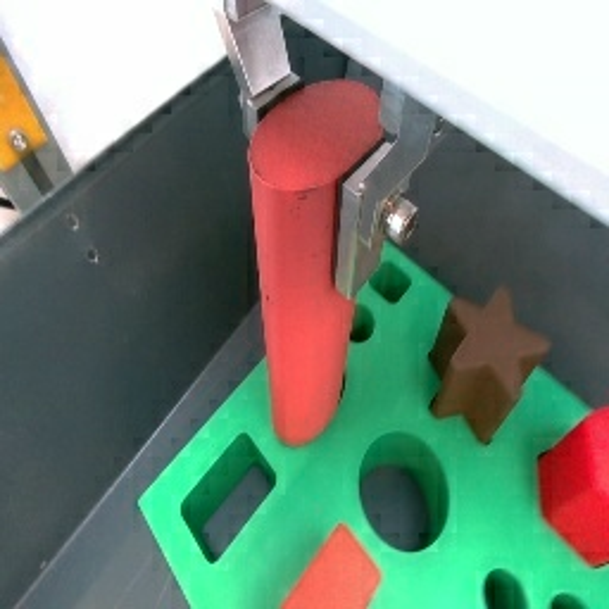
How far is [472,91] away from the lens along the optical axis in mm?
66

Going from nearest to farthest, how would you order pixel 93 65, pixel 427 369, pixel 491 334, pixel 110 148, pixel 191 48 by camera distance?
1. pixel 491 334
2. pixel 110 148
3. pixel 427 369
4. pixel 93 65
5. pixel 191 48

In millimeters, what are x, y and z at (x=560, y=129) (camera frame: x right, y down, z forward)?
(43, -21, 60)

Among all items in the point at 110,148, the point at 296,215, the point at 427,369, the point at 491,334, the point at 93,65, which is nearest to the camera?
the point at 296,215

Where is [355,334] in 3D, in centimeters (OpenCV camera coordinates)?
(4.7, 1.8, 30.2)

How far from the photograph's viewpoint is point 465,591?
19.4 centimetres

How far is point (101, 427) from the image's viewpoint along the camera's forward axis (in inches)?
10.30

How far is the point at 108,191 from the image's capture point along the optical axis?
22.9 cm

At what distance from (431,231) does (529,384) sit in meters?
0.12

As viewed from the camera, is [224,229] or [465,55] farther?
[224,229]

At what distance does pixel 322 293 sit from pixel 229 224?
183mm

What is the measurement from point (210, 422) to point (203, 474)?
26mm

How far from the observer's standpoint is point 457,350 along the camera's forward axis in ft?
0.66

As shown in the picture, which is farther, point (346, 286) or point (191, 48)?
point (191, 48)

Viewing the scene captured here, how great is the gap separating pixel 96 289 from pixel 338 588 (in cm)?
19.5

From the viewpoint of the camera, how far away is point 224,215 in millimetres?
297

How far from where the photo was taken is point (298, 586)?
0.15 m

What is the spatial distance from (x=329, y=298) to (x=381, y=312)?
14.1 cm

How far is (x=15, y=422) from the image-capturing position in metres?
0.22

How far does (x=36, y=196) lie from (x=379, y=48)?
0.26 meters

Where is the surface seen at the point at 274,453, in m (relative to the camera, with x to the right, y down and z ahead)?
(-0.014, 0.070, 0.233)

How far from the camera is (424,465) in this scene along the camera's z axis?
0.24 metres
